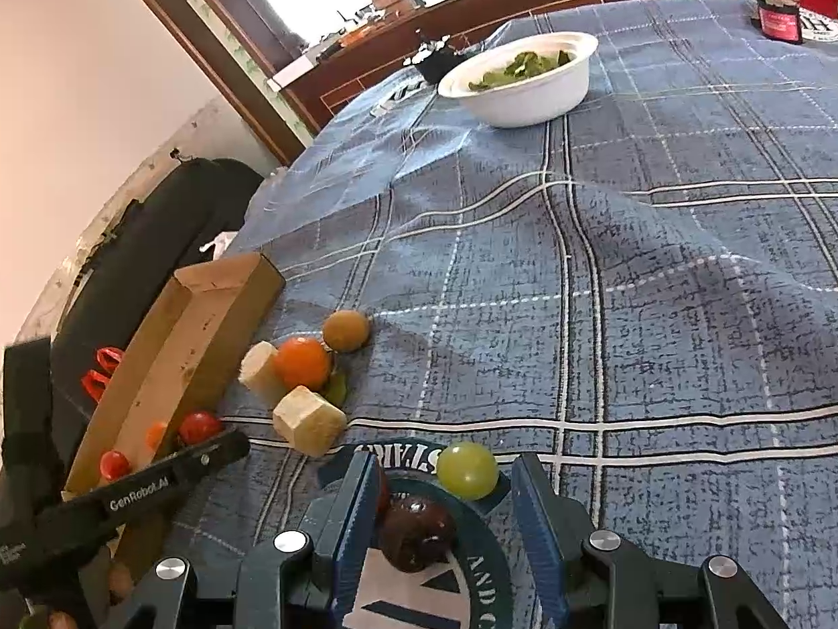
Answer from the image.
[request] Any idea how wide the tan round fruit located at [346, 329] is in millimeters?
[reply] Approx. 28 millimetres.
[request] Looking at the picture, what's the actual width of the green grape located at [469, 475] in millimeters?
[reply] Approx. 23 millimetres.
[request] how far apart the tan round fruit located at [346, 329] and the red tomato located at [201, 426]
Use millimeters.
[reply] Approx. 132 millimetres.
